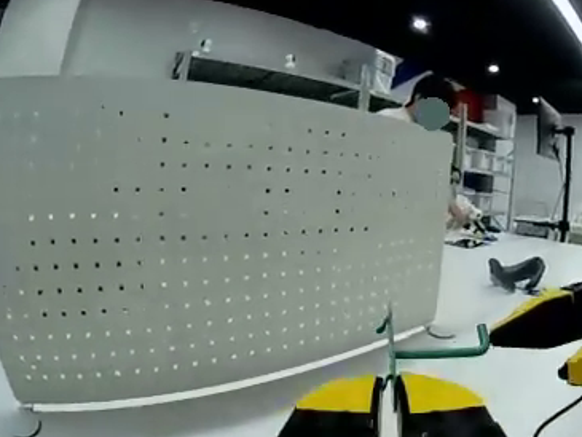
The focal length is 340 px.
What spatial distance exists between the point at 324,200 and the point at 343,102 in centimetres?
302.6

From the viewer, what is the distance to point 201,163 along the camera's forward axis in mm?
363

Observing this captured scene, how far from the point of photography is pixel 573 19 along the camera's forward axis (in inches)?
65.96

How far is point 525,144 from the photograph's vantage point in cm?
433.2

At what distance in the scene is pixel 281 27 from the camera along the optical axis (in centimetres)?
291.6

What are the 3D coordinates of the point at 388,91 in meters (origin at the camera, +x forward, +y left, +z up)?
(2.915, -0.868, 1.200)

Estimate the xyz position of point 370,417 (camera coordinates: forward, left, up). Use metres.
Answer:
(0.073, -0.017, -0.051)

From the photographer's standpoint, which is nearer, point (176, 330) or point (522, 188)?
point (176, 330)

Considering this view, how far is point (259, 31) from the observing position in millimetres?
2820

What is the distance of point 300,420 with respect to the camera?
0.075 metres

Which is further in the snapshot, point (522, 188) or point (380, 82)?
point (522, 188)

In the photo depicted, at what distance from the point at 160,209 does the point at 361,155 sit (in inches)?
10.88

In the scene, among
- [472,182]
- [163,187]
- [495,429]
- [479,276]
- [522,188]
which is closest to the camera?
[495,429]

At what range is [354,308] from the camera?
490mm

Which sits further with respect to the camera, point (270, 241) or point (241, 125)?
point (270, 241)

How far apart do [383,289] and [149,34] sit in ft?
9.256

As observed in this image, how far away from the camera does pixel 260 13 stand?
2.792 metres

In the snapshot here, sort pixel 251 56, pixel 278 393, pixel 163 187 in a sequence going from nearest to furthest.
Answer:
pixel 163 187
pixel 278 393
pixel 251 56

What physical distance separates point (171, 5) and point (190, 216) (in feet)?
9.477

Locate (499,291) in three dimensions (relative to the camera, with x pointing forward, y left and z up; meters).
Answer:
(0.759, -0.547, -0.201)

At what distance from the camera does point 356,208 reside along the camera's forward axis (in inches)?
18.42

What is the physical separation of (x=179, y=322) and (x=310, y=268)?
18.6 cm

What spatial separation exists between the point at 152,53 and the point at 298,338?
2737 millimetres
